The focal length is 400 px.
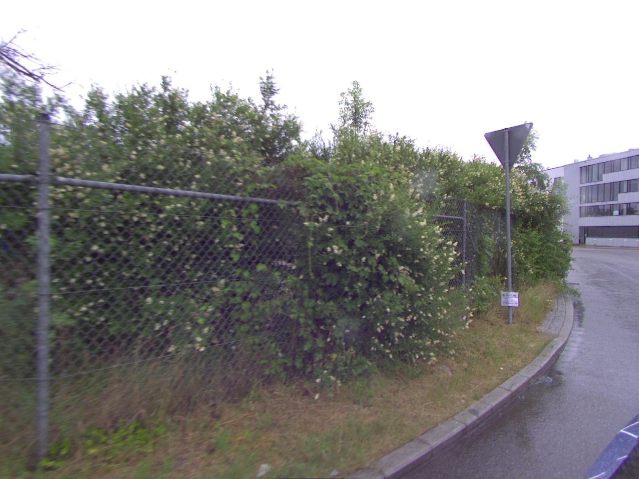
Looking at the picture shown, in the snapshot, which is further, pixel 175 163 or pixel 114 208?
pixel 175 163

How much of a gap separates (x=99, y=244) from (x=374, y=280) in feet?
8.57

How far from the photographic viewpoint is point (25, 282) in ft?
9.05

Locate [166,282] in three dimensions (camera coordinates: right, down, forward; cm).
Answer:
(-145, 40, 375)

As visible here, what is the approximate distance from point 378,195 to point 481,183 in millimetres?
4159

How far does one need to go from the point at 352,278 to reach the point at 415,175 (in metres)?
2.91

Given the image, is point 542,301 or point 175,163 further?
point 542,301

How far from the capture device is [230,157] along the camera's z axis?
3.56m

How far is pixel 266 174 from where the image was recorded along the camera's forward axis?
3.85 m

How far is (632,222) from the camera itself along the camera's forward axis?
62665 millimetres

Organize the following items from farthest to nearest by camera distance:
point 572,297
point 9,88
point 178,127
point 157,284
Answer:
point 572,297 → point 178,127 → point 157,284 → point 9,88

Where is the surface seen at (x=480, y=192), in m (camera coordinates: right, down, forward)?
(2.87, -0.80, 7.08)

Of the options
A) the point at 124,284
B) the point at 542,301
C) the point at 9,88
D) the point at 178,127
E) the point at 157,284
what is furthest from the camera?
the point at 542,301

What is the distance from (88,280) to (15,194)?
2.77 feet

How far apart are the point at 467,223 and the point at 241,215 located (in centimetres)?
452

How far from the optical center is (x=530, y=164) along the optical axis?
1212cm

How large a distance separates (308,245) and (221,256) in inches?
44.7

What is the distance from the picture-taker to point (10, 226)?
3053 mm

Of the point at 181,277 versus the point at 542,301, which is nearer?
the point at 181,277

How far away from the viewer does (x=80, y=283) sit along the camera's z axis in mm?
3363

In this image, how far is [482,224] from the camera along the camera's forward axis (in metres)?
7.69

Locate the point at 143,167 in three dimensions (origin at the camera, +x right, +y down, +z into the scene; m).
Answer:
(-1.56, -0.62, 3.51)

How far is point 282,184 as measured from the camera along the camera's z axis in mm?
3782
